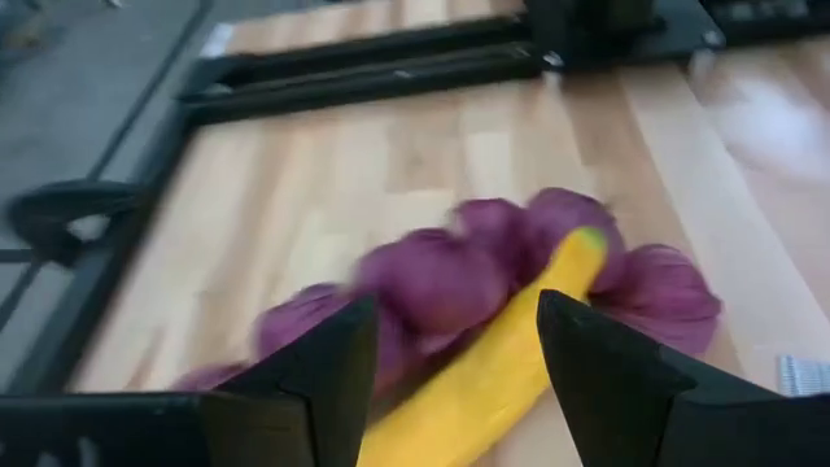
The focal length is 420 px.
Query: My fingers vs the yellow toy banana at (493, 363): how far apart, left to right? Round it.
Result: Right by 2 centimetres.
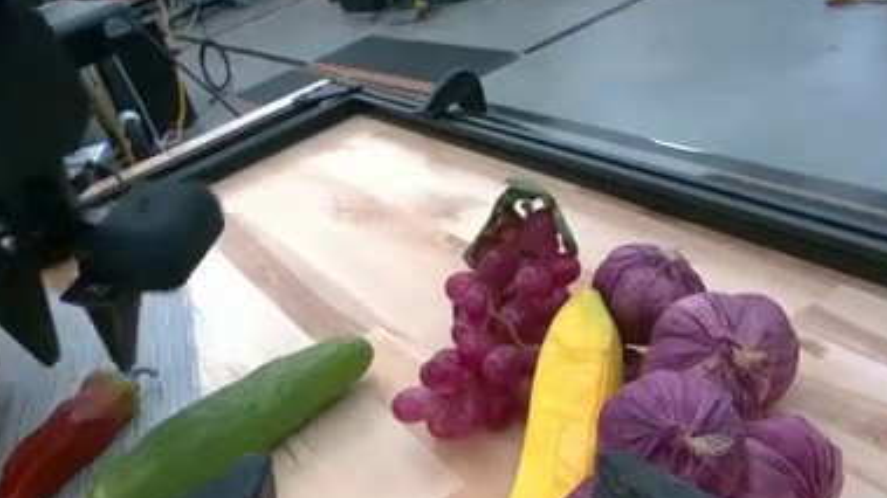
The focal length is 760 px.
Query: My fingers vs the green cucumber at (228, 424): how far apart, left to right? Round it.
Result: Left by 8 centimetres.
